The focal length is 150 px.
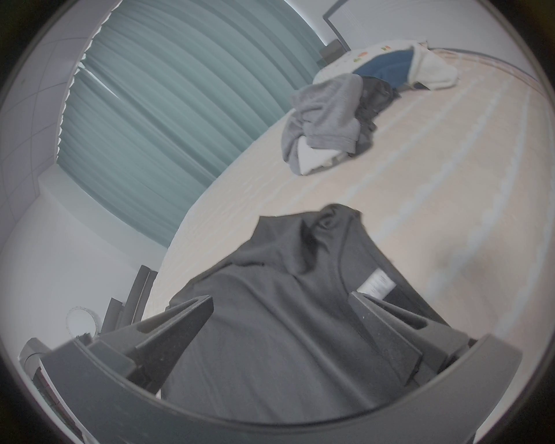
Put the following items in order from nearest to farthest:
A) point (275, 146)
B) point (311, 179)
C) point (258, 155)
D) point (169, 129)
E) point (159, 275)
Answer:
point (311, 179) → point (275, 146) → point (258, 155) → point (159, 275) → point (169, 129)

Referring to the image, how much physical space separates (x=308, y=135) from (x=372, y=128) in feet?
0.43

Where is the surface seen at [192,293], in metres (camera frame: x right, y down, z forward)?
(-0.215, 0.181, 0.330)

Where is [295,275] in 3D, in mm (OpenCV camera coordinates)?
(23, 66, 180)

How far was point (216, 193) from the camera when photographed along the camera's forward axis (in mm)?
821

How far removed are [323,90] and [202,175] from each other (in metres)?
1.58

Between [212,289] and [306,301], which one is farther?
[212,289]

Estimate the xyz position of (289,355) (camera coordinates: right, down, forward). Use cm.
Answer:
(1.4, 14.2, 12.7)

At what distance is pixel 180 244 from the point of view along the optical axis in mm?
775

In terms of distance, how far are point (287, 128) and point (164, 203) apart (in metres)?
1.99

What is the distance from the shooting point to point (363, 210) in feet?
0.57

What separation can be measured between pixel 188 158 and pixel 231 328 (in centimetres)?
166.3

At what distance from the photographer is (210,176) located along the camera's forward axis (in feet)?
5.01

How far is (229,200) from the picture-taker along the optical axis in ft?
1.85

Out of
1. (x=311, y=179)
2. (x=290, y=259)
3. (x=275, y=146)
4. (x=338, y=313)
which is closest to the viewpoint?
(x=338, y=313)

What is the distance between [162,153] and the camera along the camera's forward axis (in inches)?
49.61

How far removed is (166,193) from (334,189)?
2.01 m

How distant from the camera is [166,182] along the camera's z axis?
1486mm

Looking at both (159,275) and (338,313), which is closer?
(338,313)

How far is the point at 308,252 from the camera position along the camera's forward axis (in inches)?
7.21

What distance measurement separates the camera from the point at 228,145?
52.59 inches

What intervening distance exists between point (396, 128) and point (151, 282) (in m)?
2.76

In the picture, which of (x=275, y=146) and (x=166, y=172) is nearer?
(x=275, y=146)
